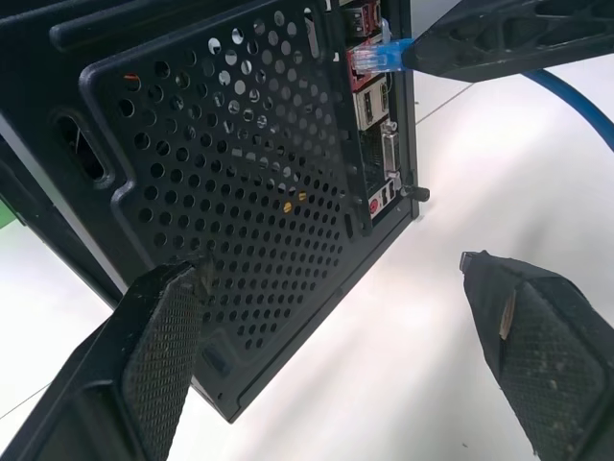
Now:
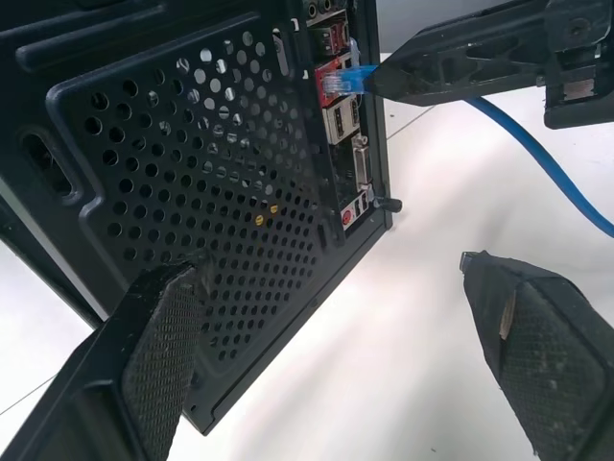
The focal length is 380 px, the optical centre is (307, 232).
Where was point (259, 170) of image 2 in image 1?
[288, 156]
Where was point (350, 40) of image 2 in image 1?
[382, 21]
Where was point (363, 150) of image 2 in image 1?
[392, 136]
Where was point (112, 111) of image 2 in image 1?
[144, 93]
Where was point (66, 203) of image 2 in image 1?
[98, 187]
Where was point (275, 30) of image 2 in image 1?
[307, 10]
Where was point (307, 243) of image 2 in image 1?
[334, 232]
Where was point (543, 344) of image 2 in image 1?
on the gripper
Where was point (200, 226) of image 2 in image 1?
[229, 212]
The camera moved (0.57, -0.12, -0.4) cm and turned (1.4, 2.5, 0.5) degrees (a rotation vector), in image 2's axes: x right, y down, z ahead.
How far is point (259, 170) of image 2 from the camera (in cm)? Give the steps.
Same point in image 1: (288, 156)
Lens distortion: small
With the camera's turn undone = (288, 156) rotated by (-1.4, -2.5, -0.5) degrees = (271, 166)
Parallax in x = 271 − 259 = 12 px
Pixels from centre = 271 − 307 = -36 px
Depth = (focal length × move right − pixels from centre × move ahead) ÷ parallax = (380 × 0.57 − (-36) × (-0.4)) ÷ 12 = (216.6 − 14.4) ÷ 12 = 202.2 ÷ 12 = 16.8 cm
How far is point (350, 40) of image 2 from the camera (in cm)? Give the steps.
Same point in image 1: (382, 21)
Lens distortion: small
With the camera's turn undone = (382, 21) rotated by (-1.4, -2.5, -0.5) degrees = (362, 34)
Parallax in x = 362 − 350 = 12 px
Pixels from centre = 362 − 307 = 55 px
Depth = (focal length × move right − pixels from centre × move ahead) ÷ parallax = (380 × 0.57 − 55 × (-0.4)) ÷ 12 = (216.6 − (-22)) ÷ 12 = 238.6 ÷ 12 = 19.9 cm
